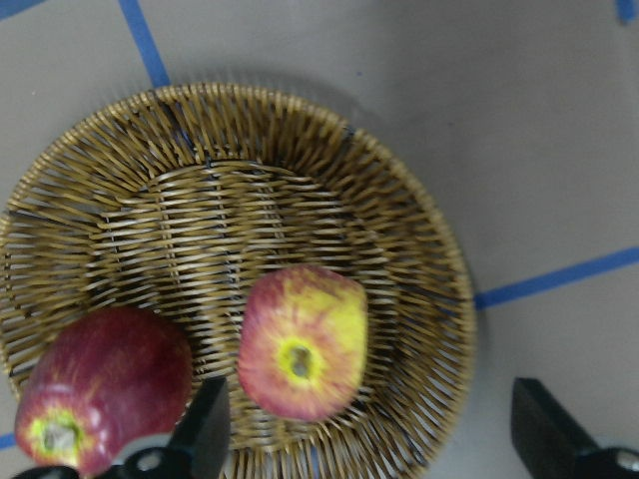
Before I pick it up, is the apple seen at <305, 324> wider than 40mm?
yes

